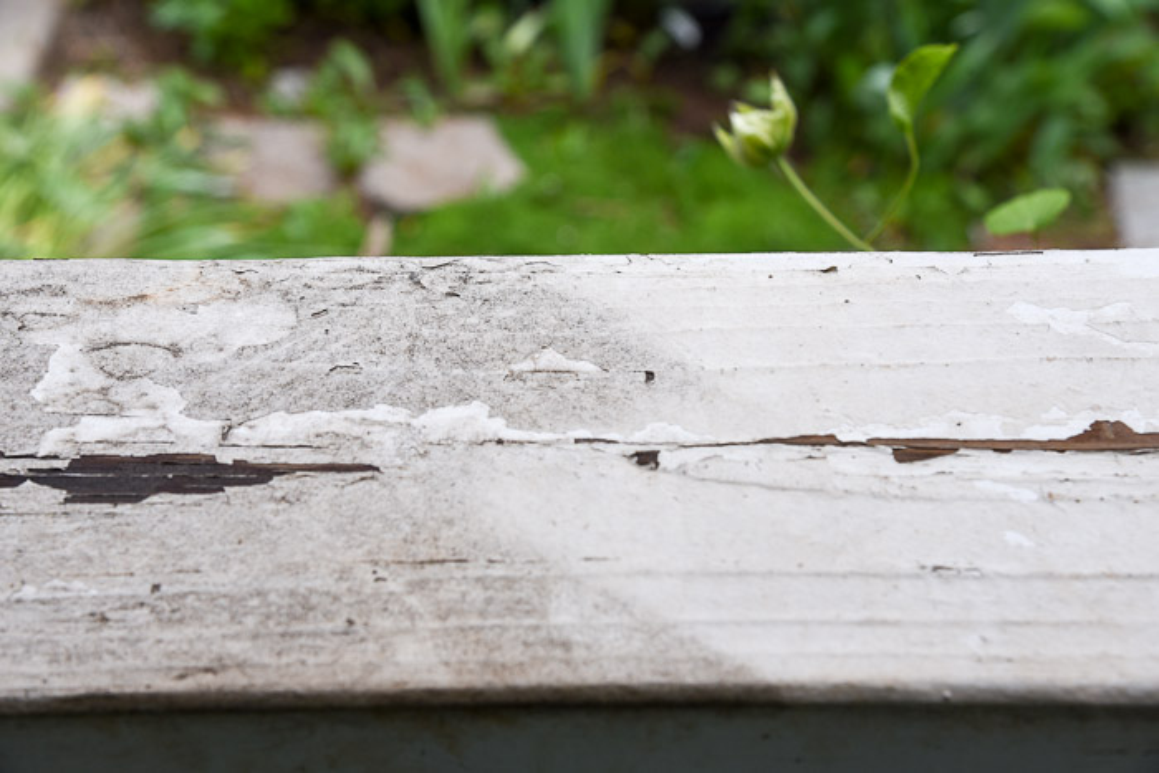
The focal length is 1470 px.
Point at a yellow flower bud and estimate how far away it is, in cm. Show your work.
Pixel: (760, 129)
Edges: (732, 156), (792, 100)
Size in the image = √((792 − 732)² + (156 − 100)²) = 82 px
Real size ≈ 2.8 cm
Depth = focal length × real size / size in the image = 1470 × 2.8 / 82 = 50.2 cm
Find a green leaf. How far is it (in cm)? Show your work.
Pixel: (1027, 212)
Edges: (985, 227), (1070, 197)
Size in the image = √((1070 − 985)² + (227 − 197)²) = 90 px
Real size ≈ 3.1 cm
Depth = focal length × real size / size in the image = 1470 × 3.1 / 90 = 50.6 cm
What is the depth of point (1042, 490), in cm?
37.0
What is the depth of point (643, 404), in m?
0.38
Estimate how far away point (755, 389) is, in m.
0.39
